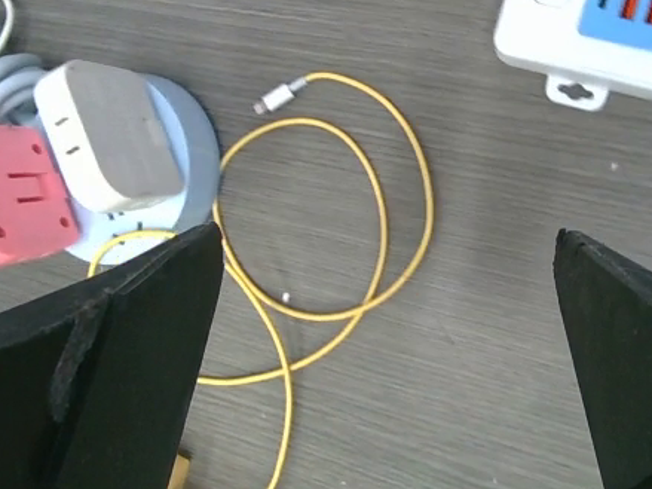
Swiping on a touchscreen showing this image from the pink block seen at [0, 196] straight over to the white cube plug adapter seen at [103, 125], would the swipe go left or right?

right

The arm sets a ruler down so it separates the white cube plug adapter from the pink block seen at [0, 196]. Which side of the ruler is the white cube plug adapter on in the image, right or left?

right

